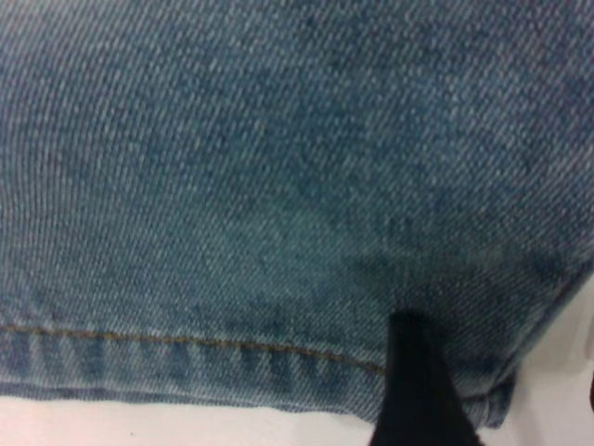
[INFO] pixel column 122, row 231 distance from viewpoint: 11.5 cm
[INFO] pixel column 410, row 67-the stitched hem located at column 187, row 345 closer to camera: pixel column 410, row 67
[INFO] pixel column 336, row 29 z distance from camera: 9.1 cm
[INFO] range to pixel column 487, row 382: 12.2 cm
